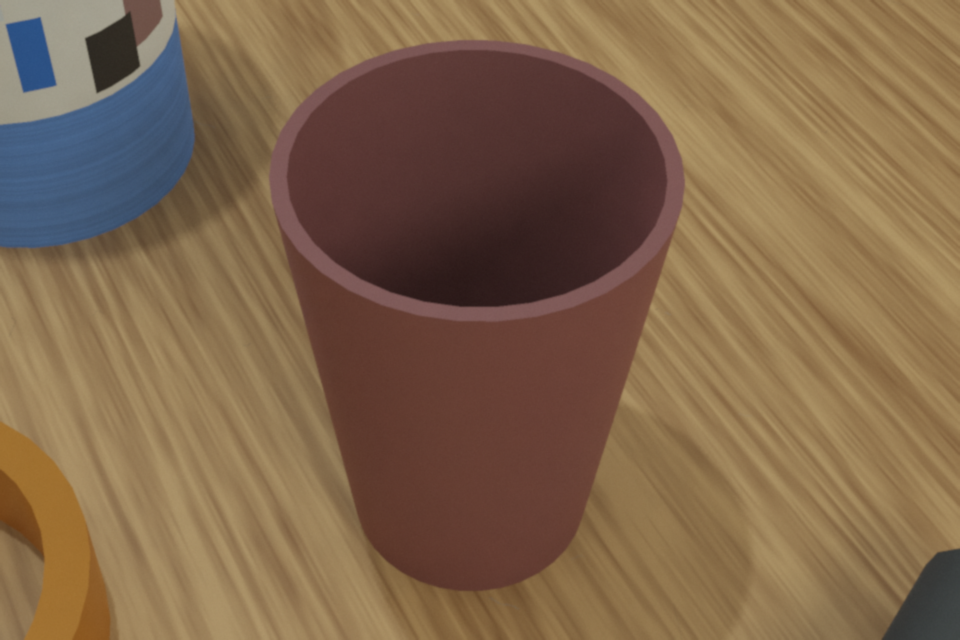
- For the cup at column 474, row 226 and the point at column 474, row 370, whose distance to the camera is larger?
- The cup at column 474, row 226.
- how about the point at column 709, row 302, is it farther than 480 millimetres from the camera
True or false?
- False.
- The point at column 246, row 597 further away than the point at column 663, row 47? True or false?
- False.
- Between the point at column 450, row 480 and the cup at column 474, row 226, how far is it?
- Approximately 58 millimetres.
- So how far away from us is the point at column 450, row 480 in this picture?
- Approximately 279 millimetres.
- From where this photo was taken, how far away is the point at column 501, row 121?
- Approximately 293 millimetres.
- Judging from the image, how far is the point at column 474, row 370 from the point at column 501, row 121?
- Approximately 64 millimetres.
- Depth reading at the point at column 498, row 474?
- Approximately 277 millimetres.
